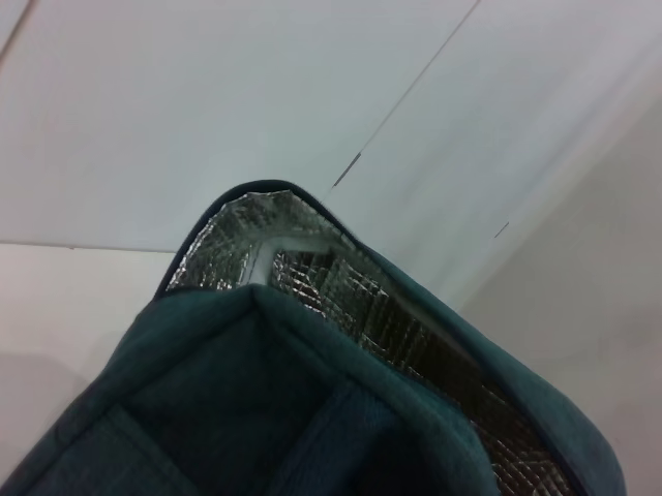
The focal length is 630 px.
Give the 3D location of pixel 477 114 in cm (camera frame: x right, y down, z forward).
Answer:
(18.8, -16.9, 78.2)

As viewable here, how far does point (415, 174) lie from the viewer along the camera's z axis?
0.79 metres

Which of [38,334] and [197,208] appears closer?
[38,334]

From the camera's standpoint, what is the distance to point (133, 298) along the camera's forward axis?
0.45 metres

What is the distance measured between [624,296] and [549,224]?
25.2 centimetres

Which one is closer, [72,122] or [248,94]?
[72,122]

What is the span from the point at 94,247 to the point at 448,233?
732 millimetres

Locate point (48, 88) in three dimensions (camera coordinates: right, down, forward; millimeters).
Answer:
(-149, -88, 343)

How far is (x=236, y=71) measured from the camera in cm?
43.4

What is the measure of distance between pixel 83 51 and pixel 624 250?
1532 millimetres

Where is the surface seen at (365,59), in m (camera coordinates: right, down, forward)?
(0.034, -0.161, 0.529)

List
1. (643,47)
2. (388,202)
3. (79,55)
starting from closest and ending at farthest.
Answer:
1. (79,55)
2. (388,202)
3. (643,47)

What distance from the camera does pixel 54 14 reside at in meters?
0.32

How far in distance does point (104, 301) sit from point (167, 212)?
0.10 meters

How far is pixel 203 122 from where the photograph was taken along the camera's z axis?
0.45 metres

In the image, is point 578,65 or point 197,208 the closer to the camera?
point 197,208

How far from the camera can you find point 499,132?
888 mm

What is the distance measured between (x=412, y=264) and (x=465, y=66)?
1.553 feet

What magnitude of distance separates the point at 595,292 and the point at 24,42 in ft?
5.13

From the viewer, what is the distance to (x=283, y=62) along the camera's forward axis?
0.46 m

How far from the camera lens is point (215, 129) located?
463 mm

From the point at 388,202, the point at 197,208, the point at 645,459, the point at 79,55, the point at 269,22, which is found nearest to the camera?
the point at 79,55

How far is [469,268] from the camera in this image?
1422 millimetres
